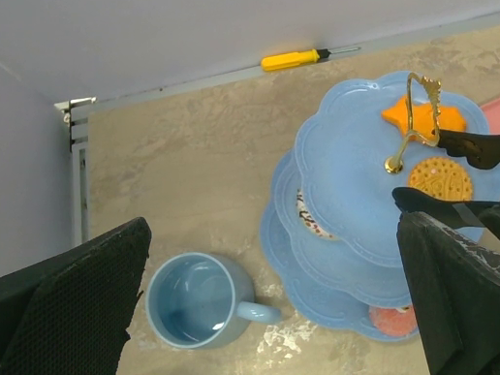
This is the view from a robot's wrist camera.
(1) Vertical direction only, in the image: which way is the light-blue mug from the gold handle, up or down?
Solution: down
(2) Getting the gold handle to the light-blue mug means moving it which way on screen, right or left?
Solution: left
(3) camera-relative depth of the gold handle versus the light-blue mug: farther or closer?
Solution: closer
